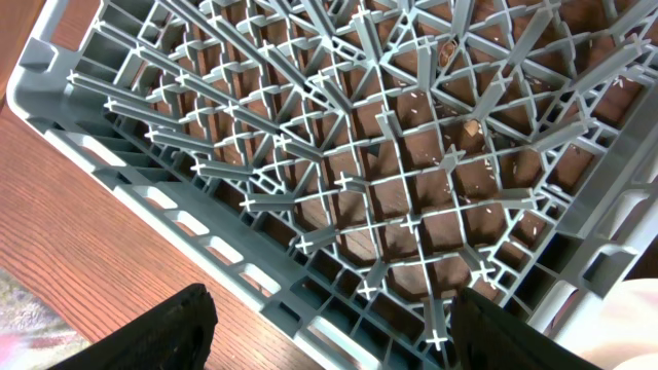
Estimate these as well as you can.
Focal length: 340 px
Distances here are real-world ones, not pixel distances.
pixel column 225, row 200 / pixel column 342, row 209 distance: 5.0 inches
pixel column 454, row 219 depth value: 11.6 inches
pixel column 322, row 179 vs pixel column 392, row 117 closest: pixel column 392, row 117
